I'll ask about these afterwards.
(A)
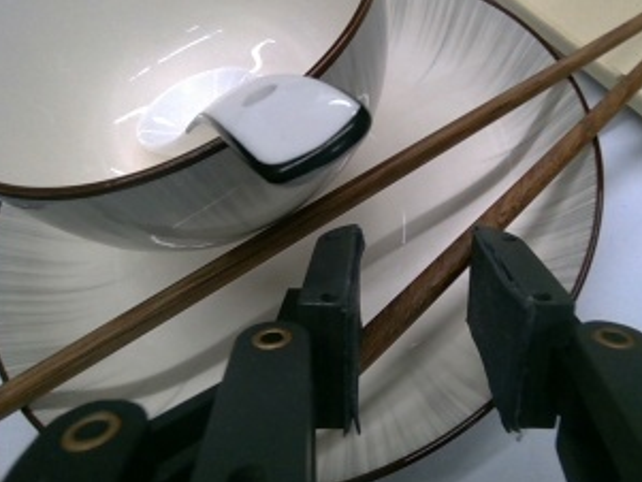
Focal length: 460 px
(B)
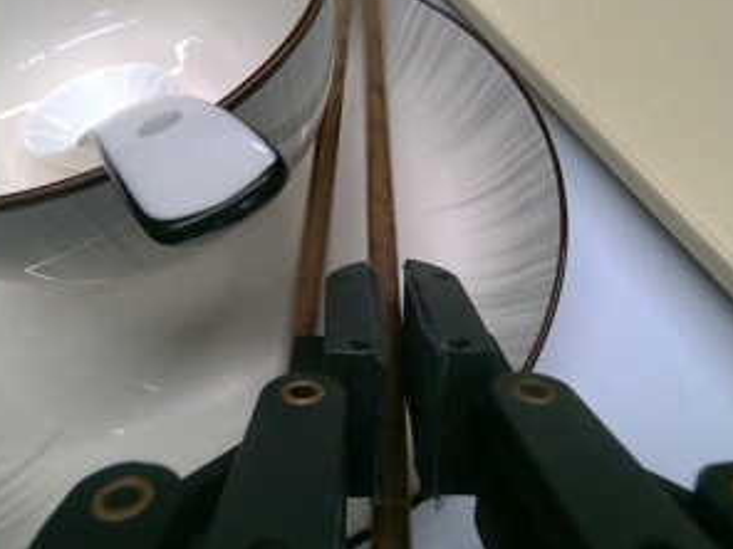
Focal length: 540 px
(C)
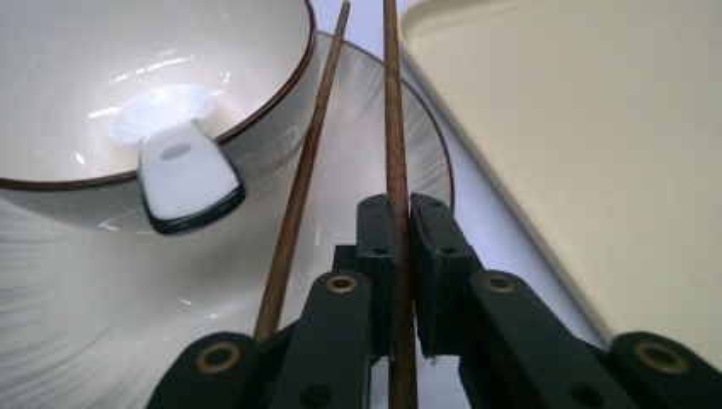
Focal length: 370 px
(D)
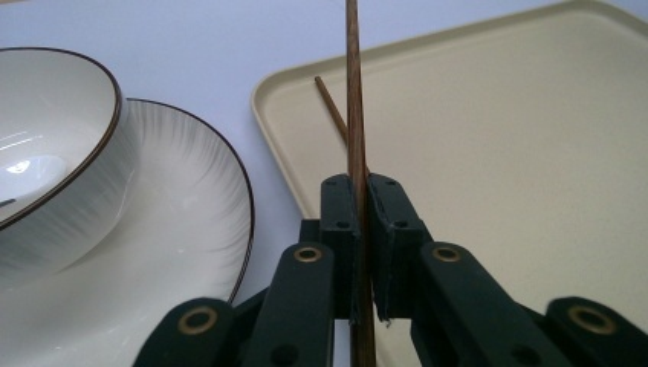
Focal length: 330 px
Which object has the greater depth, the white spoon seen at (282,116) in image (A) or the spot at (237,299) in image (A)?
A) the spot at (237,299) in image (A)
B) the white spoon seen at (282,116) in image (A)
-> A) the spot at (237,299) in image (A)
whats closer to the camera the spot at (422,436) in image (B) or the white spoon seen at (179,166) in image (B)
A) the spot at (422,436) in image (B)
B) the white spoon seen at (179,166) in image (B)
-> B) the white spoon seen at (179,166) in image (B)
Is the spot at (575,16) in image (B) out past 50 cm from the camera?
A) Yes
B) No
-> B) No
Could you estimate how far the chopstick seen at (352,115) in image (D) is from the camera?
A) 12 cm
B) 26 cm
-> A) 12 cm
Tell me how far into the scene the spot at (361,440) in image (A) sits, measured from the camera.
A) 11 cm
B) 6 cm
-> A) 11 cm
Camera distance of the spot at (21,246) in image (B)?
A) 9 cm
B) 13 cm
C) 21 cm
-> A) 9 cm
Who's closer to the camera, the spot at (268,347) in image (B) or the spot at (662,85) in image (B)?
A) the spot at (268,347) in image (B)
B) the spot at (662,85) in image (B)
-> A) the spot at (268,347) in image (B)
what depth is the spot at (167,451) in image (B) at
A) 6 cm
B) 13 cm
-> B) 13 cm
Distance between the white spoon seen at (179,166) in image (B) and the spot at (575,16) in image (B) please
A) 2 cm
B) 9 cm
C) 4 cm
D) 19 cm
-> D) 19 cm
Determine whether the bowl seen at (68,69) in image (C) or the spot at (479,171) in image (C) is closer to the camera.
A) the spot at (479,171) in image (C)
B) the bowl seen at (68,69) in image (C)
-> B) the bowl seen at (68,69) in image (C)
